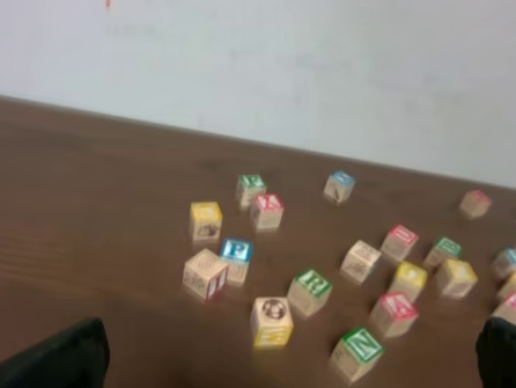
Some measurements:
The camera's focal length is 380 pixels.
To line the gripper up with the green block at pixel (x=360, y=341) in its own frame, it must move 17.7 cm down.
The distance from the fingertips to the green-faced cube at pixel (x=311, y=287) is 27.2 cm.
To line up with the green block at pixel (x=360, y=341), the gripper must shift right.
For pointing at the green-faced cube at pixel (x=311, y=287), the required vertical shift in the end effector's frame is down.
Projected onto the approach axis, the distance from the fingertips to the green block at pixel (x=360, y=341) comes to 17.1 cm.
